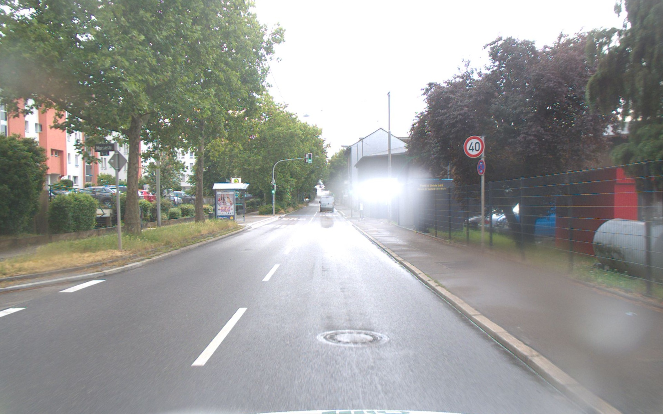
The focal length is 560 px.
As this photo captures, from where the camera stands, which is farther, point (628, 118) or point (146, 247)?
point (146, 247)

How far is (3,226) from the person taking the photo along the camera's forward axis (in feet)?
69.2

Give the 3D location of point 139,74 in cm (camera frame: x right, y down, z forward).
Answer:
(-542, -338, 1530)

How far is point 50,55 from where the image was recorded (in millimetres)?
13375

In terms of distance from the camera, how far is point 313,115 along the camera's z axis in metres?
37.6

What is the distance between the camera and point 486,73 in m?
18.7

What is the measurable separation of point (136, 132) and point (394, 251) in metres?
9.41

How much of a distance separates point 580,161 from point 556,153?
0.78 meters

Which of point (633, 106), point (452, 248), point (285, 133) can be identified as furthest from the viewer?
point (285, 133)

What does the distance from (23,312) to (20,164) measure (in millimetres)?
16705

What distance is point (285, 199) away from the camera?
72453 mm

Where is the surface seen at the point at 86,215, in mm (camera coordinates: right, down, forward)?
(-12047, 541, 26770)

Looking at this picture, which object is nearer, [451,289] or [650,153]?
[650,153]

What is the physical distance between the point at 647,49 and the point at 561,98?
6.51 meters

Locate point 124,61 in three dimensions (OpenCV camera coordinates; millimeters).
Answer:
(-5333, -3393, 13982)

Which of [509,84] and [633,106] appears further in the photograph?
[509,84]

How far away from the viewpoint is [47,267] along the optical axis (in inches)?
451

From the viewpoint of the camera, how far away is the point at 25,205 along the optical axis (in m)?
21.8

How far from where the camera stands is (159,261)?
1476 cm

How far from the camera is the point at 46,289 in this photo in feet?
33.0

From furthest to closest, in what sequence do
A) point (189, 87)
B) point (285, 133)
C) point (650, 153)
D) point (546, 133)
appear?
point (285, 133)
point (189, 87)
point (546, 133)
point (650, 153)

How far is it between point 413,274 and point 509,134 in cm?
650

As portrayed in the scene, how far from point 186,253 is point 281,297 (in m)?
8.74
